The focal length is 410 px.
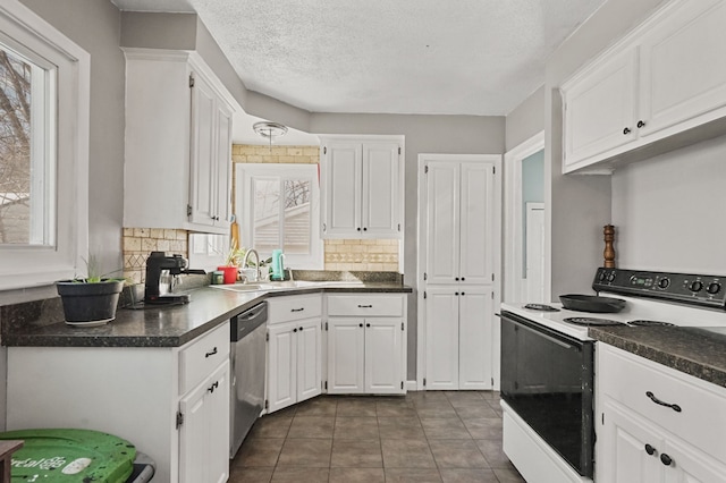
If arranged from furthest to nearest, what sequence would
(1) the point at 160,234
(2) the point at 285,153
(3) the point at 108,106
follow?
(2) the point at 285,153 → (1) the point at 160,234 → (3) the point at 108,106

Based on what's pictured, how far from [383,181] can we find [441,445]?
2183mm

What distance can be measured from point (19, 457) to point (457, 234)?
325 centimetres

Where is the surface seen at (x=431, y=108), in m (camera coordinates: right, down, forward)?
(0.61, -1.19, 3.65)

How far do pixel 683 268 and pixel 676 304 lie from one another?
172 millimetres

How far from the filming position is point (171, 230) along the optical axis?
9.04 ft

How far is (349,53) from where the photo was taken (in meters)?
2.67

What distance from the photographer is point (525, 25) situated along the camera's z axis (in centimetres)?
230

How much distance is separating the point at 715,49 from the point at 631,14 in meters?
0.62

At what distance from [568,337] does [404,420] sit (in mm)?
1716

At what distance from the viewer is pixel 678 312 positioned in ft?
6.02

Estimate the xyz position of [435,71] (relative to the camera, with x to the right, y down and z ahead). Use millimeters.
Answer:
(517, -1217, 2930)

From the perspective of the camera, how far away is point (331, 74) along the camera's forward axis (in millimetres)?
2975

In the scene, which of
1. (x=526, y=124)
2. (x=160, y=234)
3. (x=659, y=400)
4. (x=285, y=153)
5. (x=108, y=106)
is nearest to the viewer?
(x=659, y=400)

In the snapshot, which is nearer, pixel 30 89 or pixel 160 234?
pixel 30 89

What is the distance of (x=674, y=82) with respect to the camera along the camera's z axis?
159 centimetres

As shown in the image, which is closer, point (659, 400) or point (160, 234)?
point (659, 400)

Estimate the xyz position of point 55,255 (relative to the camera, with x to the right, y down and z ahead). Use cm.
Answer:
(-131, 6, 173)

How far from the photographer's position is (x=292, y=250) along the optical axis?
4.16m

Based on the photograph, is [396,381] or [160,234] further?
[396,381]

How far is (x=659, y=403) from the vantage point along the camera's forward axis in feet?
4.06

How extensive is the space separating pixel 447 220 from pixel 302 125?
1576mm

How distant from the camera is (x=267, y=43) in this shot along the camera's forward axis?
2.54m
